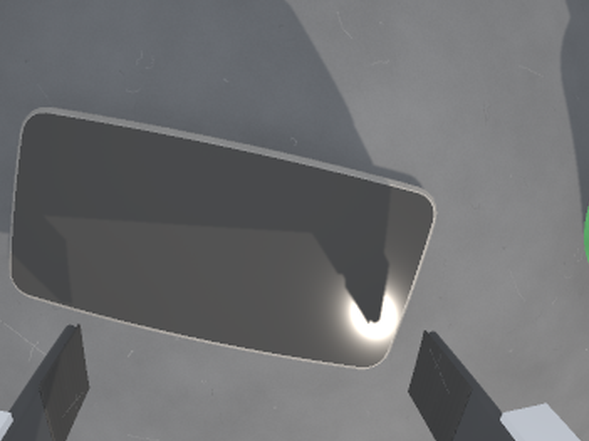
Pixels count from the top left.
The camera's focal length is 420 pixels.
Need depth of the phone seen at 213,238 from the camera. Report lengths in millimeters. Answer in JSON. Answer: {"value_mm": 139}
How far does the surface at 489,151 lie from the point of view of this shot? Report lengths in millimeters. Answer in JSON. Answer: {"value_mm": 152}
Please estimate how far the phone seen at 213,238 lies from the surface at 156,170. Report lengths in millimeters. Answer in JSON. Answer: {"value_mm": 30}
Tell me the distance from the camera to the surface at 156,170. Report lengths in millimeters. Answer in JSON. Answer: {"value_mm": 132}
Depth check: is the surface at 321,413 in front of the surface at 158,322 from the camera's point of view? Answer in JSON. Answer: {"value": false}
Give me the depth of the surface at 287,238. Report lengths in millimeters. Answer in JSON. Answer: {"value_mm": 142}
In the actual world, the surface at 287,238 is how far from the surface at 474,143? Report lengths in millimeters. Answer in JSON. Answer: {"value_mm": 79}
Tell me the distance from the viewpoint to the surface at 474,143. Report lengths in millimeters. Answer in JSON. Answer: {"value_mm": 150}
